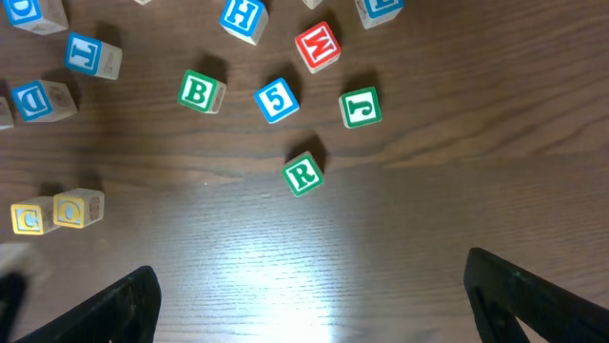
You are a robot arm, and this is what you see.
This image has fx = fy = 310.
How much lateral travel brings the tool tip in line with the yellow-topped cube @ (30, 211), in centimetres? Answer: 26.1 cm to the left
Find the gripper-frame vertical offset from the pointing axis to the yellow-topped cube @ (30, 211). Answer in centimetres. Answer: 8.7 cm down
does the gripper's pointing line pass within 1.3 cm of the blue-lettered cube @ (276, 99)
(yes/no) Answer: no
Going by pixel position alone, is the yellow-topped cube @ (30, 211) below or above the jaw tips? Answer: above
